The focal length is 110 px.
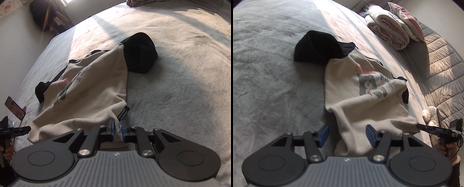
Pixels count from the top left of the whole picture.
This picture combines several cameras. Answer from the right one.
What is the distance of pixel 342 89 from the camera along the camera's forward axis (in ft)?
0.814

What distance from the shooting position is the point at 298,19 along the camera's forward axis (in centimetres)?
29.3

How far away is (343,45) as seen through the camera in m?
0.340

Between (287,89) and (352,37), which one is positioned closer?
(287,89)

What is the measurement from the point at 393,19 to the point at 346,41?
82.0 cm

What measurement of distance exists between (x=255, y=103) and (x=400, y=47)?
130.4cm

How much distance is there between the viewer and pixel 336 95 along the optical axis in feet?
0.738

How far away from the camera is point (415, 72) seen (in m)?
0.916

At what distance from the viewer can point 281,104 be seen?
154mm

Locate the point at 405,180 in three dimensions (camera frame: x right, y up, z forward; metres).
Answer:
(0.031, -0.042, 0.039)

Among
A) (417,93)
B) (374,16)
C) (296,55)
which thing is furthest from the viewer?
(374,16)

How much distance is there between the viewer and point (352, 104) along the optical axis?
7.90 inches

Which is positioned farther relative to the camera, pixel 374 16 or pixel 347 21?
pixel 374 16

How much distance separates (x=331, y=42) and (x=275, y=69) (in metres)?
0.139

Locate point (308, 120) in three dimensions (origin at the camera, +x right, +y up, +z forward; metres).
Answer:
(-0.064, -0.033, 0.173)

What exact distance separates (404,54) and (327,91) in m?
1.231

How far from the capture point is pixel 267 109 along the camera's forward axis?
0.445 feet
